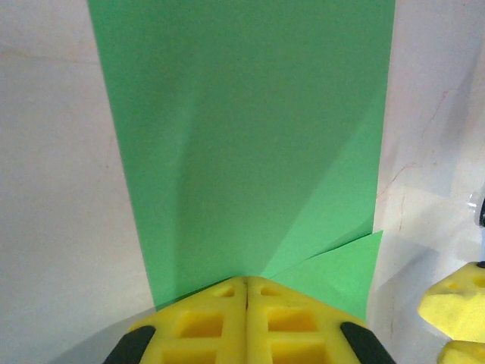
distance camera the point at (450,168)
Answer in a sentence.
It's roughly 19.6 centimeters from the lens.
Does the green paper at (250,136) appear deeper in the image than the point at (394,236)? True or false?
False.
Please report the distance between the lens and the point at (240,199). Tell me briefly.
Depth: 8.5 centimeters.
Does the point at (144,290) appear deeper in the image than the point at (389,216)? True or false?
False.
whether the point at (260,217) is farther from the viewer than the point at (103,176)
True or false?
True.
